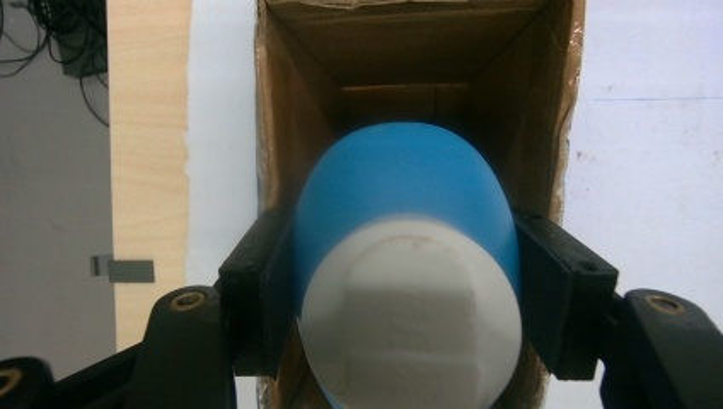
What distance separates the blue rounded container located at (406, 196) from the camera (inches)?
3.0 inches
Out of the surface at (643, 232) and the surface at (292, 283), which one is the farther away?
the surface at (643, 232)
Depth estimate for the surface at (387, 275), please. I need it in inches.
2.5 inches
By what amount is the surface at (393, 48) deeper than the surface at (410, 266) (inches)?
3.8 inches
